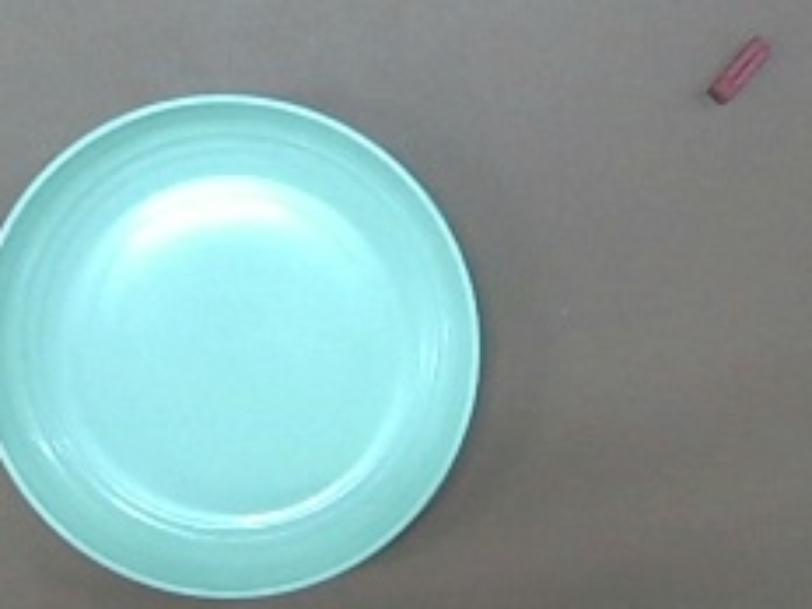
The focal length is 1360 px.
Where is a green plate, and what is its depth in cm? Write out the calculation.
Position in the image: (222, 344)
Opposite edges: (227, 96), (227, 596)
Size in pixels = 596 - 96 = 500 px
Actual size ~ 19.8 cm
Depth = focal length * actual size / size in pixels = 1360 * 19.8 / 500 = 53.9 cm
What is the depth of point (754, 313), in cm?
55.4
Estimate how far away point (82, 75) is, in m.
0.542
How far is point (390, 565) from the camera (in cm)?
56.4
